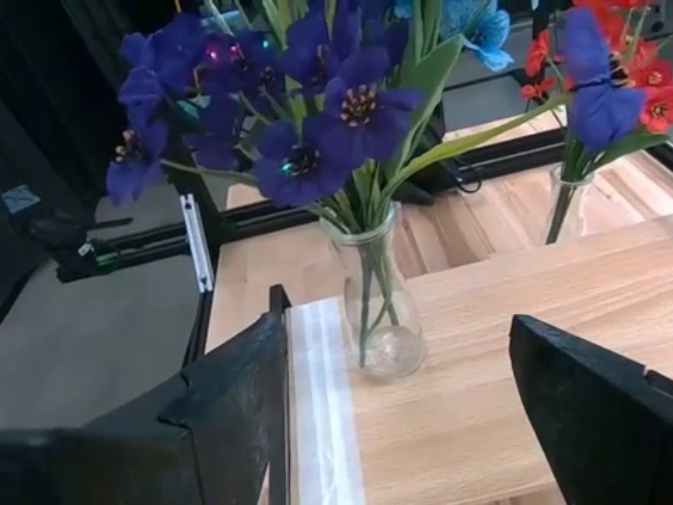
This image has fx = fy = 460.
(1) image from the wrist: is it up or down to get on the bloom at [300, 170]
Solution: Up
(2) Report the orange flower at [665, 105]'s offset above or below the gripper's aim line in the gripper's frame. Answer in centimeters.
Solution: Up: 3.9 cm
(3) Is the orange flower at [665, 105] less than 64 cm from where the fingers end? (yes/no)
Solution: Yes
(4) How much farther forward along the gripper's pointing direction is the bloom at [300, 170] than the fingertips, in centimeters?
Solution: ~6.4 cm
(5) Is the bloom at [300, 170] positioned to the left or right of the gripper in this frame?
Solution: Left
